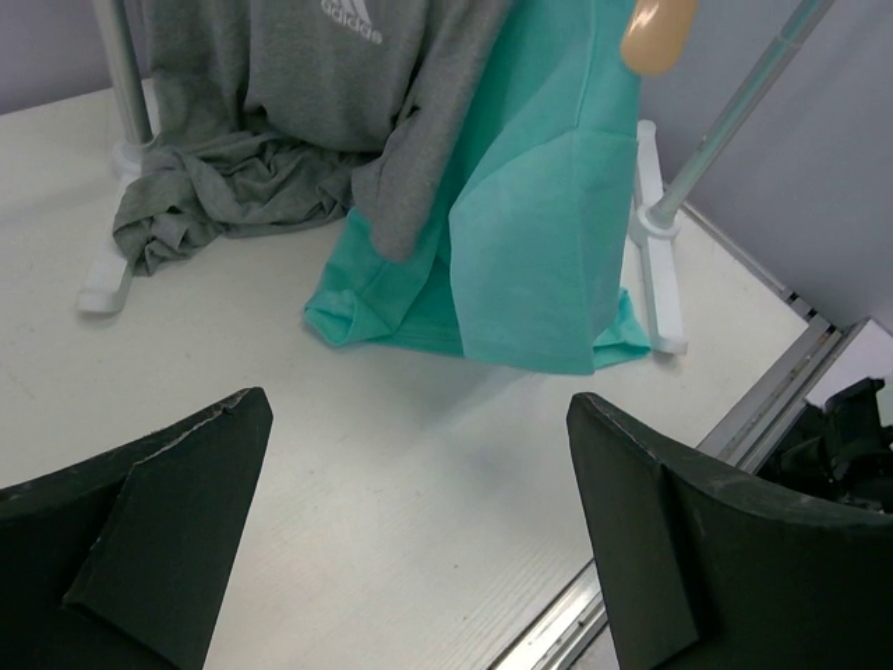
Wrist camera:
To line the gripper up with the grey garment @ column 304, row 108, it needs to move 12 centimeters to the left.
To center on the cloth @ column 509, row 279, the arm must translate right.
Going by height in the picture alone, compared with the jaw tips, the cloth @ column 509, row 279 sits higher.
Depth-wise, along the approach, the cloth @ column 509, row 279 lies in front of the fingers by 16 centimeters.
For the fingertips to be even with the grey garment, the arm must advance 40 centimeters.
